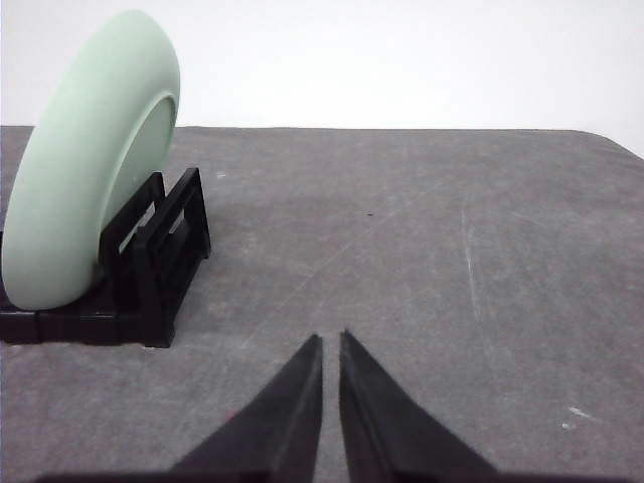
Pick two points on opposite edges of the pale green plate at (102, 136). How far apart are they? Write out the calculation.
True size ≈ 17.2 cm
Edges: (11, 300), (164, 33)
Size in the image = √((164 - 11)² + (300 - 33)²) = 308 px
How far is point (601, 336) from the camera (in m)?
0.311
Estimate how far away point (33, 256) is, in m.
0.224
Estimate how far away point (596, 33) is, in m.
0.642
